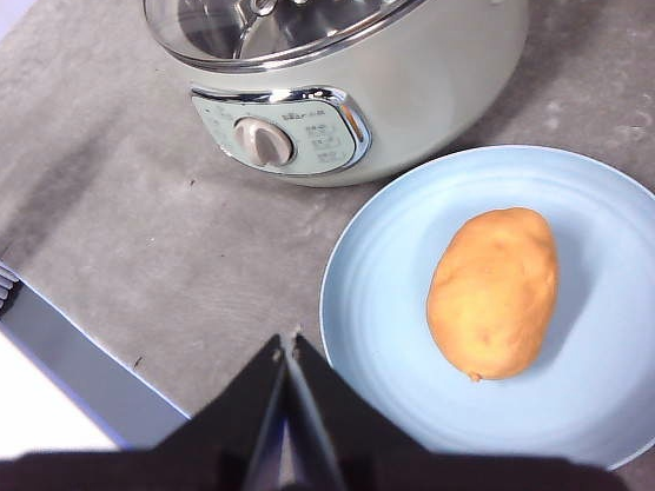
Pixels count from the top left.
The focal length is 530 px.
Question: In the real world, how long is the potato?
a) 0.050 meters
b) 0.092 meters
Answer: b

